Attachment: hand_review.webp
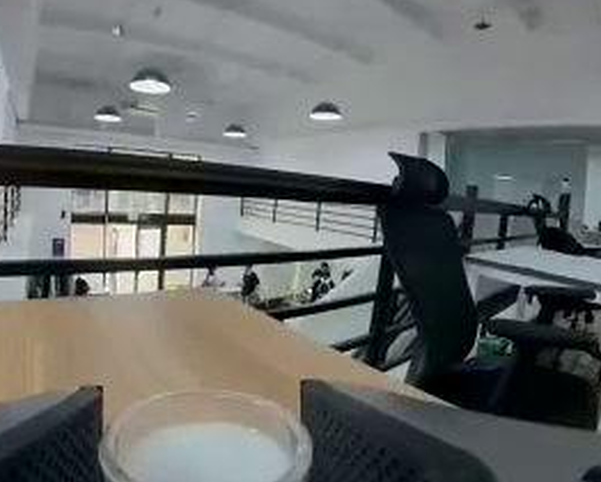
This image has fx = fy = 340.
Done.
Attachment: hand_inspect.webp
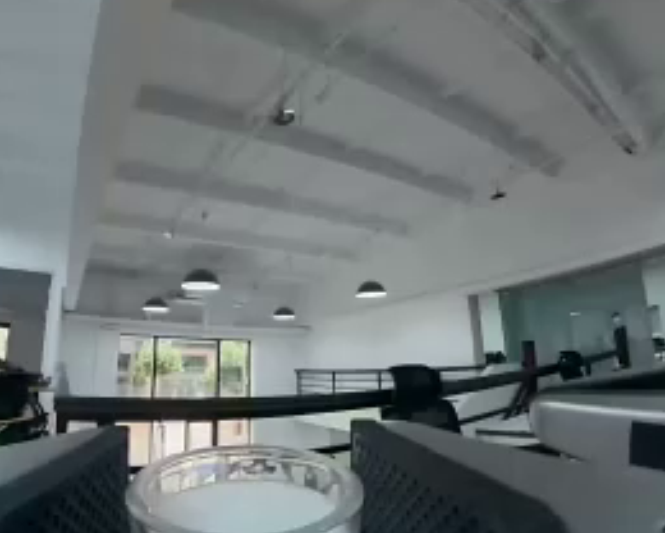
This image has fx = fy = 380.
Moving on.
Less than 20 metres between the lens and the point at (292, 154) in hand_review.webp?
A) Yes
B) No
A)
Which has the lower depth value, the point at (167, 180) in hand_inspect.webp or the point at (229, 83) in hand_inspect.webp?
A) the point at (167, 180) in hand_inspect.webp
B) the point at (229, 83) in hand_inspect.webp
B)
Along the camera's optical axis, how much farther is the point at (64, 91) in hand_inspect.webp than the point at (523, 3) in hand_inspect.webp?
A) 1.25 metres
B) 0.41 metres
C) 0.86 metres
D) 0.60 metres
D)
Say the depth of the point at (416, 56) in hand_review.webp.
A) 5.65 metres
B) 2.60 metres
A)
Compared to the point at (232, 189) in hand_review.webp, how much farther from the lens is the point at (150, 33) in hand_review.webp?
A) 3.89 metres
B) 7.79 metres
A)
